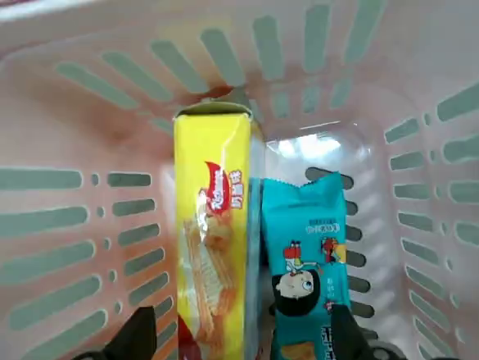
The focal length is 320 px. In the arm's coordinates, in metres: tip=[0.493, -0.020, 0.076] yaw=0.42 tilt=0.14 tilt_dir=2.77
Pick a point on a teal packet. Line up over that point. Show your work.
Teal packet: pixel (303, 217)
Where the gripper would land: (245, 309)
Error right in the image: about 0.030 m
Error up in the image: about 0.042 m
Image right, in the arm's axes = (cos(yaw), sin(yaw)) = (cos(0.42), sin(0.42)) = (0.913, 0.408)
Image up, in the arm's axes = (-sin(yaw), cos(yaw)) = (-0.408, 0.913)
Move = error right * image right + error up * image up = 0.030 * (0.913, 0.408) + 0.042 * (-0.408, 0.913) = (0.010, 0.051) m
New position = tip + move = (0.493, -0.020) + (0.010, 0.051) = (0.503, 0.031) m
Distance to move = sqrt(0.010^2 + 0.051^2) = 0.052 m
Lined up already (within 0.02 m)? 0.052 >= 0.02, so no
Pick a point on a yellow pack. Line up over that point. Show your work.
Yellow pack: pixel (219, 147)
Where the gripper would land: (245, 309)
Error right in the image: about -0.006 m
Error up in the image: about 0.076 m
Image right, in the arm's axes = (cos(yaw), sin(yaw)) = (cos(0.42), sin(0.42)) = (0.913, 0.408)
Image up, in the arm's axes = (-sin(yaw), cos(yaw)) = (-0.408, 0.913)
Move = error right * image right + error up * image up = -0.006 * (0.913, 0.408) + 0.076 * (-0.408, 0.913) = (-0.036, 0.067) m
New position = tip + move = (0.493, -0.020) + (-0.036, 0.067) = (0.457, 0.047) m
Distance to move = sqrt((-0.036)^2 + 0.067^2) = 0.076 m
Lined up already (within 0.02 m)? 0.076 >= 0.02, so no
